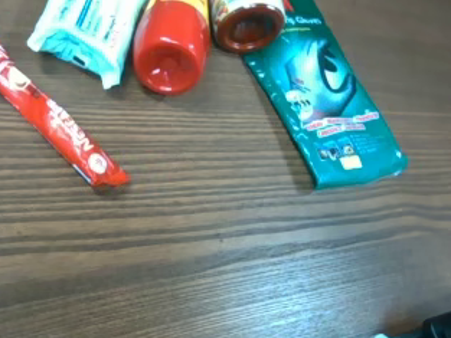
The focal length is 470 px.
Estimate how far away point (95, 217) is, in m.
0.331
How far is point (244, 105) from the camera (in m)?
0.434
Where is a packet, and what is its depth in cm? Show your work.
Position in the image: (87, 23)
Edges: (46, 3), (130, 39)
Size in the image = √((130 - 46)² + (39 - 3)²) = 91 px
Real size ≈ 6.7 cm
Distance = focal length × real size / size in the image = 470 × 6.7 / 91 = 34.6 cm
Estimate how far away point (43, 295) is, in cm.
29.6
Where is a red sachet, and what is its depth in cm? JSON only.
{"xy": [48, 117], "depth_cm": 33.0}
